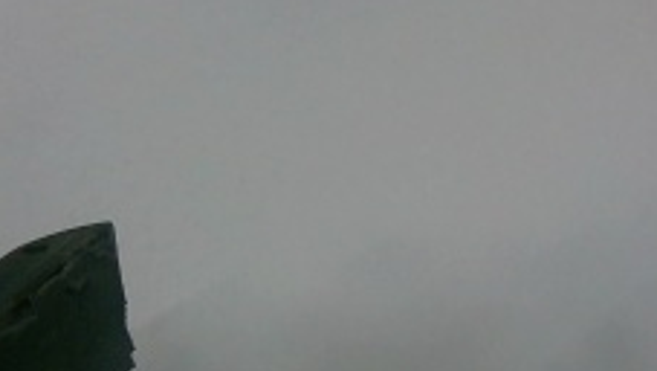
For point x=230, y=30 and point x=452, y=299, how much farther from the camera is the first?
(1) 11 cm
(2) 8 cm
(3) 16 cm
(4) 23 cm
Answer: 2
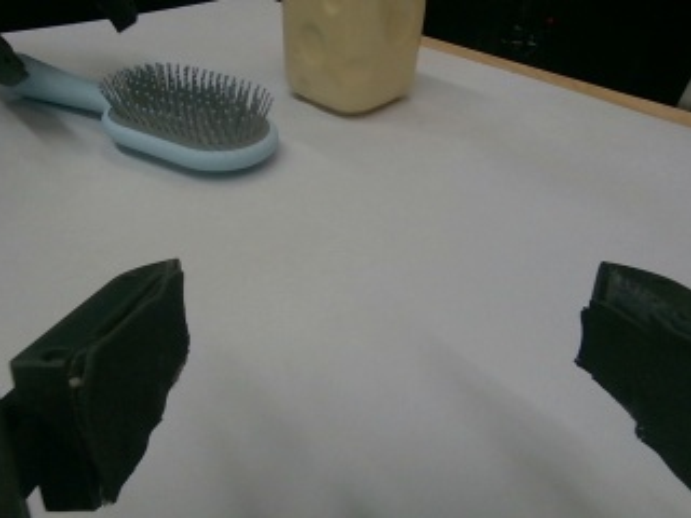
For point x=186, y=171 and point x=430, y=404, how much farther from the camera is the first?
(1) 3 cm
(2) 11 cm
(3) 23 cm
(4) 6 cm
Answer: 2
